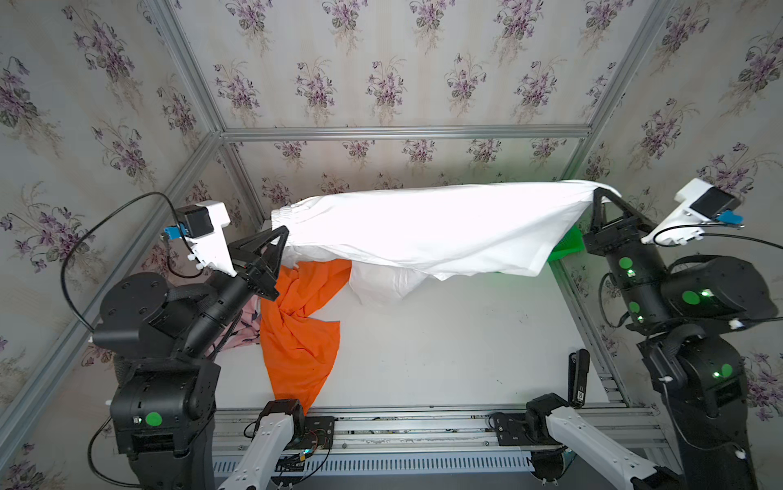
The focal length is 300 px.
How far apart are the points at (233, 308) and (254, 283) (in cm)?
4.2
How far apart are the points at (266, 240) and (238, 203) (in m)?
0.823
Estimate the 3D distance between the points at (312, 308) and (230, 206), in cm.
48.7
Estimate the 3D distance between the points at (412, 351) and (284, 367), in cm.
37.4
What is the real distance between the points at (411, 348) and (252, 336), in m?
0.480
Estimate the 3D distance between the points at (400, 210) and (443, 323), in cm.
56.4
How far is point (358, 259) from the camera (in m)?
0.599
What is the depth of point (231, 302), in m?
0.372
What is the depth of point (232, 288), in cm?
38.1
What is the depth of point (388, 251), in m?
0.579
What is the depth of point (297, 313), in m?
0.932
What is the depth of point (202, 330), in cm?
34.9
